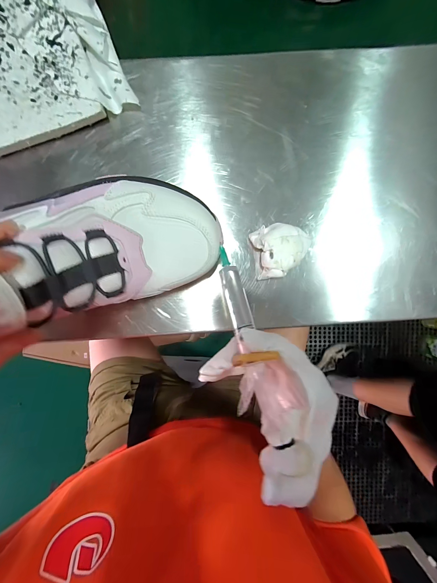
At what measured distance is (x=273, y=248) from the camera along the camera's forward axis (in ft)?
0.81

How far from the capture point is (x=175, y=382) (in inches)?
18.81

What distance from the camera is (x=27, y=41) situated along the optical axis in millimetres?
240

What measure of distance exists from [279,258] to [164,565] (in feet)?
0.83

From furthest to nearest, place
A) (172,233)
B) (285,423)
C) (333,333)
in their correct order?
(333,333), (172,233), (285,423)

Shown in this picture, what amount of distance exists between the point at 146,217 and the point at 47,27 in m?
0.23

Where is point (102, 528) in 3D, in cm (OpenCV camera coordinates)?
(-8.3, 17.0, 17.7)

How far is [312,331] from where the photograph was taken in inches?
40.83

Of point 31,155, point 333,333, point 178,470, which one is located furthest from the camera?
point 333,333

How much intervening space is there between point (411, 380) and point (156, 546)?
1.20m

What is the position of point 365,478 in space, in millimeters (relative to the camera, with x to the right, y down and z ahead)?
(632, 804, 1062)

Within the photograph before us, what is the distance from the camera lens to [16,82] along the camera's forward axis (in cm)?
24.4

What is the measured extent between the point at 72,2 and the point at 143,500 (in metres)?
0.46

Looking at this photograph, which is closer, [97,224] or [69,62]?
[97,224]

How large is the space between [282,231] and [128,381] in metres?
0.40

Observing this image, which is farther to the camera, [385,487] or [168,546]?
[385,487]

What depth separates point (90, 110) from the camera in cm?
24.6

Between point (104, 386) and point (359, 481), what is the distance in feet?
3.93

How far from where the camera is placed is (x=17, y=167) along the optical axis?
0.27m

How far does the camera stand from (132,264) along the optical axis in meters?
0.19

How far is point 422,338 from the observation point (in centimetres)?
101.4

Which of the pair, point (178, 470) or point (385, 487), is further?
point (385, 487)

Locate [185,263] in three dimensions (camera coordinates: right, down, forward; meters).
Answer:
(-0.027, -0.023, 0.206)
